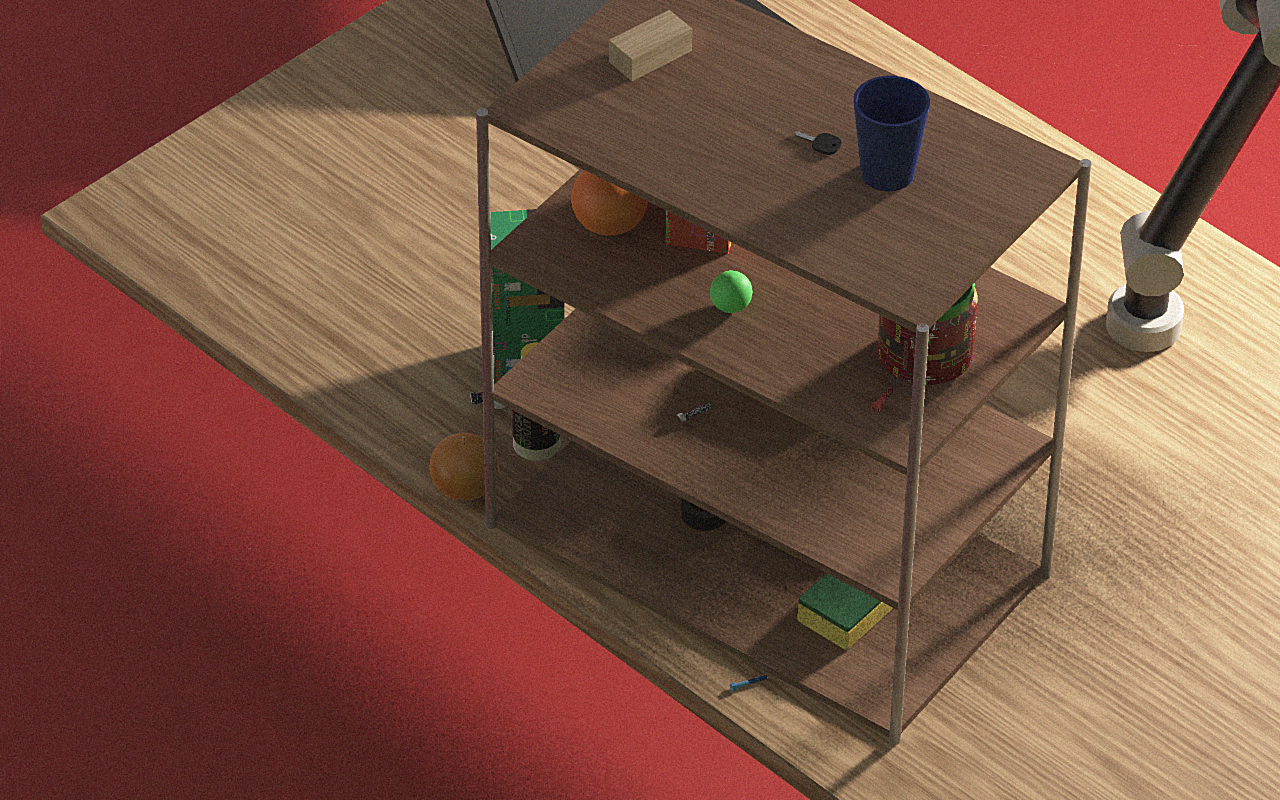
Prompt: Does a 0.4 feet opening suffice to grasp the cup seen at 889,130 across its width? True or false?
Response: true

Prompt: How far is the bolt seen at 692,413 from me, looking through this camera? Use feet.
Response: about 15 feet

